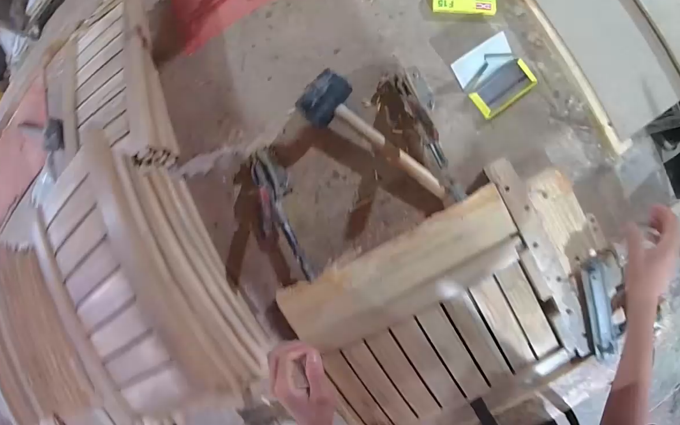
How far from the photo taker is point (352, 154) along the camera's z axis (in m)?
0.63

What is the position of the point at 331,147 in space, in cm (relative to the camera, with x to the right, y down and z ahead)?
(-1.6, -11.7, 63.8)

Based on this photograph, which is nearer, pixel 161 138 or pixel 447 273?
pixel 447 273

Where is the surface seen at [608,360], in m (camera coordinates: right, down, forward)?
(0.475, 0.304, 0.484)

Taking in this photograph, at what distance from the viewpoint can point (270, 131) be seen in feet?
2.15

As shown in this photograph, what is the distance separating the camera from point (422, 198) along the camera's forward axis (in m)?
0.59

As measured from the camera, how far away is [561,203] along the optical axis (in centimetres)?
51.9

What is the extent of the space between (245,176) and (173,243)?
0.20m

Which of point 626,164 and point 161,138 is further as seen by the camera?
point 161,138

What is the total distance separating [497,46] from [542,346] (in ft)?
1.84

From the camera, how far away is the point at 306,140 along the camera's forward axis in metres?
0.65

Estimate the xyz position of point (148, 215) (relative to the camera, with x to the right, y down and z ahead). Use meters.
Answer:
(-0.311, 0.015, 0.514)

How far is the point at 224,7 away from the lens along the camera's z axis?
0.68 meters

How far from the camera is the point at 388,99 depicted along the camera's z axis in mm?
602

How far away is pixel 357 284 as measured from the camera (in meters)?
0.59

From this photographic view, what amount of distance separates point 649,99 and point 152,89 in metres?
1.03

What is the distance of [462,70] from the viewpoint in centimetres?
55.1

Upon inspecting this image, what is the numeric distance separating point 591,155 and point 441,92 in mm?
310

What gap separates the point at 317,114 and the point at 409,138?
0.549 feet

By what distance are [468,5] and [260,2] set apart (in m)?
0.44
